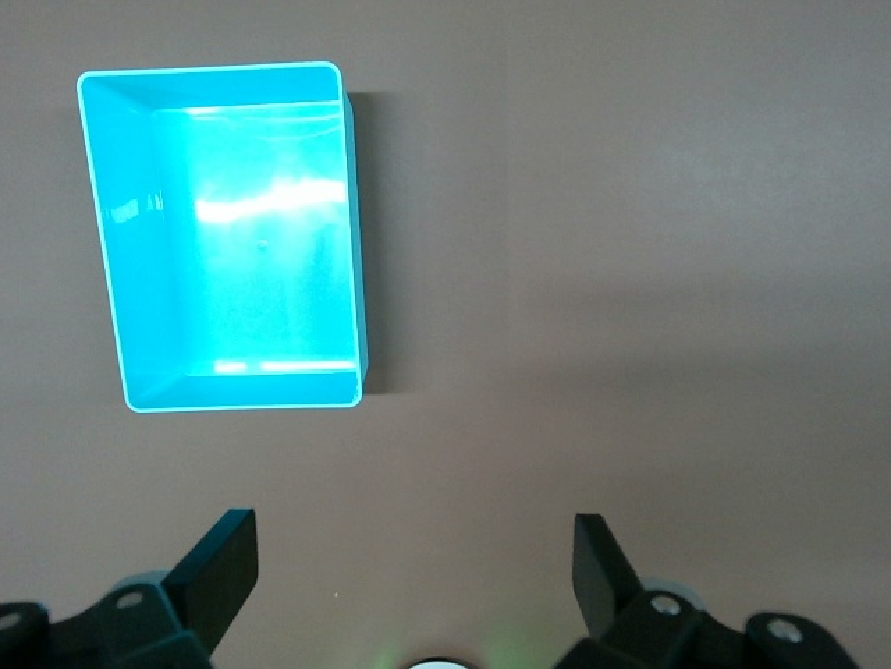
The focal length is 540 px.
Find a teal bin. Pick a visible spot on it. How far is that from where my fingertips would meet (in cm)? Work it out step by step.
Where the fingertips would meet: at (416, 544), depth ~ 16.4 cm
Teal bin: at (224, 166), depth ~ 58.9 cm
Forward = object depth - fingertip depth = 58.9 - 16.4 = 42.5 cm
Right of the fingertips ~ -23.7 cm
Down from the fingertips ~ -25.3 cm
Distance = sqrt(forward**2 + right**2 + down**2) = sqrt(42.5**2 + (-23.7)**2 + (-25.3)**2) = 54.8 cm
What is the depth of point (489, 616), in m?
0.693
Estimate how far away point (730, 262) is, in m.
0.604
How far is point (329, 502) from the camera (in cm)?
66.4
